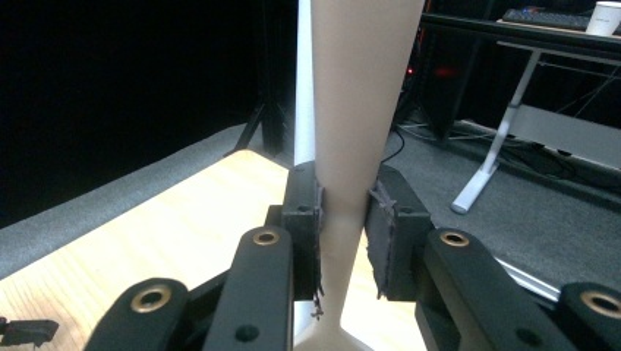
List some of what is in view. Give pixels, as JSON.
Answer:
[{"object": "white pole", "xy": [305, 88]}]

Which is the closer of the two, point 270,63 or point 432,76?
point 270,63

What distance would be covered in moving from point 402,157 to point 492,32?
933 millimetres

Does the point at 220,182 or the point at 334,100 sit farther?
the point at 220,182

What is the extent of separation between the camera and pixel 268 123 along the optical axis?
1.586 meters

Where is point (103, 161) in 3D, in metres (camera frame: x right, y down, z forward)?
(-0.885, -0.058, 1.354)

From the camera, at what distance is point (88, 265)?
432 mm

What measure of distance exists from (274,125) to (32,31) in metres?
0.939

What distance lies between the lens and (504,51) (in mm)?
1647

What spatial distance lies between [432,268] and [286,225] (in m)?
0.034

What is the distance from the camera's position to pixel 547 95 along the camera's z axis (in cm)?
148.5

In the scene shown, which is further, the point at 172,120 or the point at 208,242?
the point at 172,120

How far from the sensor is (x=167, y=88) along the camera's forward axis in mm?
1426

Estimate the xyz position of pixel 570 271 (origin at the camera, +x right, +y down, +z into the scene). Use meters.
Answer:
(0.924, 0.342, 1.121)

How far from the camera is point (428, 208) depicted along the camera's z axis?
4.551ft

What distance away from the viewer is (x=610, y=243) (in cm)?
122.9

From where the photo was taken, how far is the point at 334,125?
7.5 centimetres

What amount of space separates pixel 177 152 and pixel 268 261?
1.841 meters
